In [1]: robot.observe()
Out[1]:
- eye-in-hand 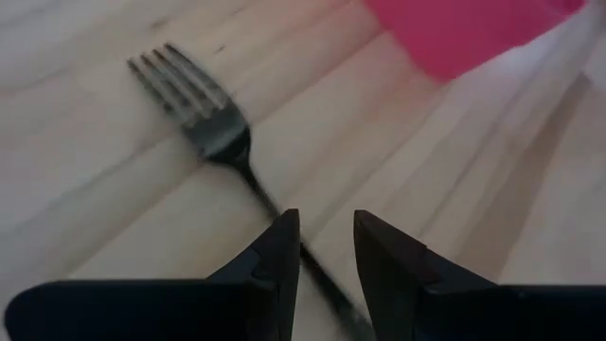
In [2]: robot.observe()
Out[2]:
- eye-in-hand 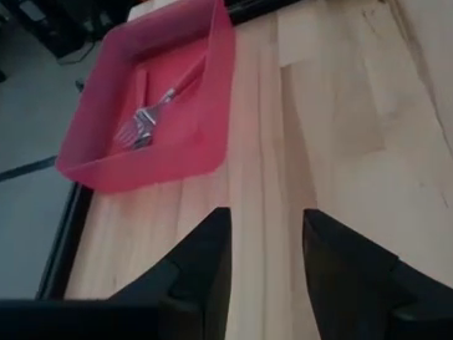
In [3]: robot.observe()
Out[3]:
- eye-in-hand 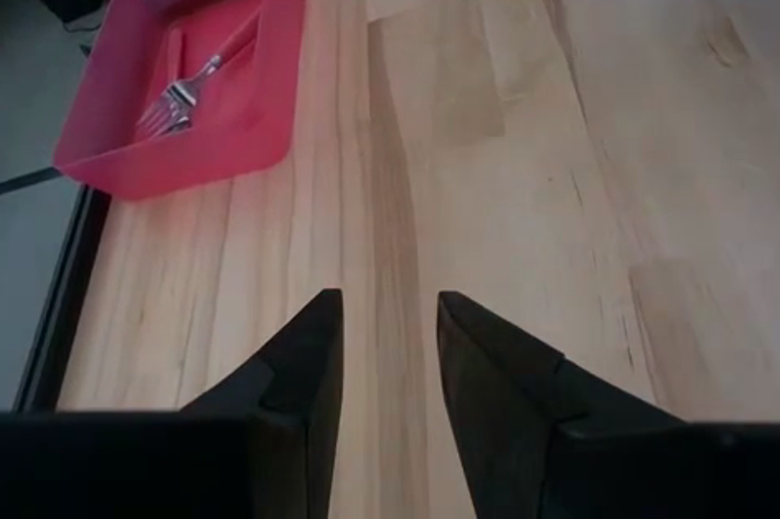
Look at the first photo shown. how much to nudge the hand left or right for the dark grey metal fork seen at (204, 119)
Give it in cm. 4.9 left
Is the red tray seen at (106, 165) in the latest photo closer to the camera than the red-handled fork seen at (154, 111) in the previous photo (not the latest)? yes
